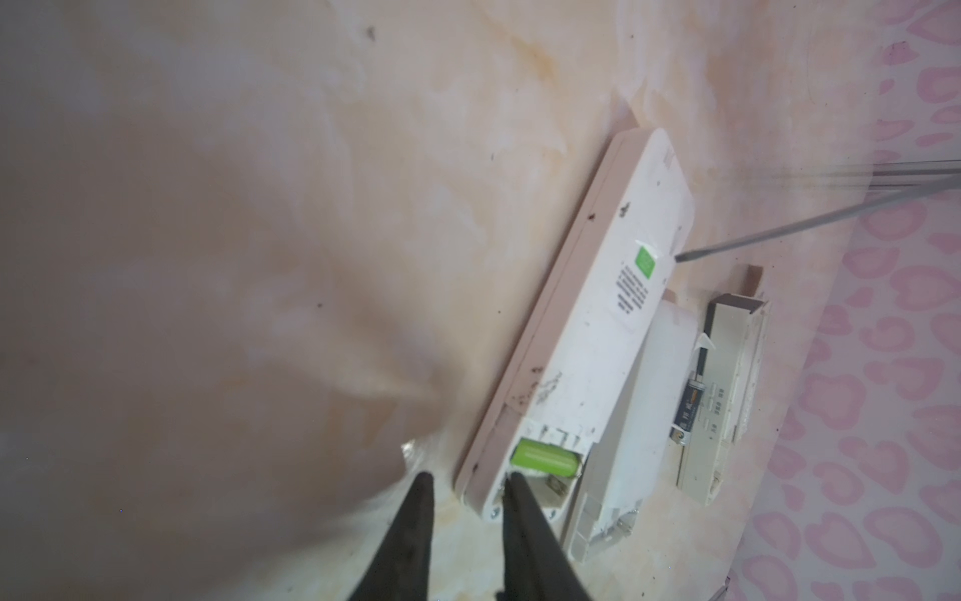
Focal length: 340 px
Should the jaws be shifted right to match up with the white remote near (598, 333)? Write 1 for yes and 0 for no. 1
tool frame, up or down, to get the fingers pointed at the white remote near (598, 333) up
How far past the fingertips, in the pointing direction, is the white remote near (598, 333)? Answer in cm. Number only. 3.7
